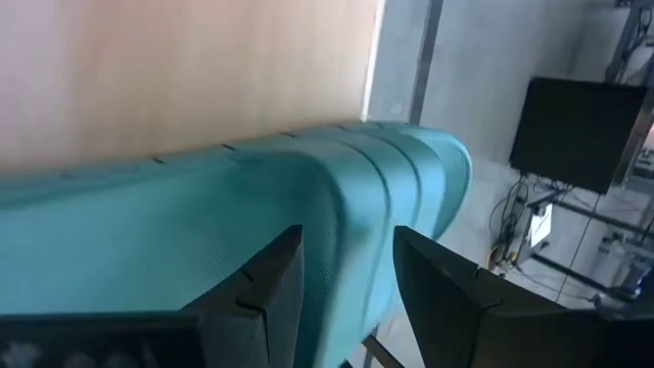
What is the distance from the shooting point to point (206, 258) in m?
0.128

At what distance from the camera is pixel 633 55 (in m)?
2.171

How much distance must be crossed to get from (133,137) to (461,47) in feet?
5.598

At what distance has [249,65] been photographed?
5.32 inches

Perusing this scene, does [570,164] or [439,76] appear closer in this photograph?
[439,76]

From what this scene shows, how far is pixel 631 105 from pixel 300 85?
7.280 ft

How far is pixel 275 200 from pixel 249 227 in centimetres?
1.6

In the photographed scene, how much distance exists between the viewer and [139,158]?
0.123 metres

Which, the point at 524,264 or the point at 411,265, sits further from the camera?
the point at 524,264

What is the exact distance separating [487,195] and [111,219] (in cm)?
238.4

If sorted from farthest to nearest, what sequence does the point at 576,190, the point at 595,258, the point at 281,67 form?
the point at 595,258, the point at 576,190, the point at 281,67

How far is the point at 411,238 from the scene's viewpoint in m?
0.092

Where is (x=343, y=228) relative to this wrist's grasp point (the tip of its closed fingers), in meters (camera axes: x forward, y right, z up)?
(0.000, -0.005, 0.003)

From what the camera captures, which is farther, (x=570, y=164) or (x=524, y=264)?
(x=524, y=264)

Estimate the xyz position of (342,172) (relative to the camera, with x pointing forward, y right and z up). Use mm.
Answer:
(113, 6, 3)

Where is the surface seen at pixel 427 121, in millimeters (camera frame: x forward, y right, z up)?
(1579, 487, 283)

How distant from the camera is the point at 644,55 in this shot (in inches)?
84.42

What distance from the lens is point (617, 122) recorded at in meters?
1.725

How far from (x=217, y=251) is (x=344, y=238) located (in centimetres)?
5.3

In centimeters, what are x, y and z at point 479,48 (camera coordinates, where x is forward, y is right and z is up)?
(163.1, 76.4, 65.4)

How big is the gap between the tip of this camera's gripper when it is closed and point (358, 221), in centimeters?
0.6

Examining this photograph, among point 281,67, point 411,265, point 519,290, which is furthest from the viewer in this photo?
point 281,67

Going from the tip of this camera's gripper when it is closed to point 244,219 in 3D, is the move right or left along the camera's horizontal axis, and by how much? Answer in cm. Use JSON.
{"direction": "left", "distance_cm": 4.1}

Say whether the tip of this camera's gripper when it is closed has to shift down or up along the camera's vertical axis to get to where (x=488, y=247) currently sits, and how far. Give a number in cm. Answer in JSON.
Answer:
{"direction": "down", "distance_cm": 48.9}

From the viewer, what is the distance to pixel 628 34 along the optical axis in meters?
2.127

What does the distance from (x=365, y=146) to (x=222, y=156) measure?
57 mm

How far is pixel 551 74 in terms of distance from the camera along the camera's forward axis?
2145 mm
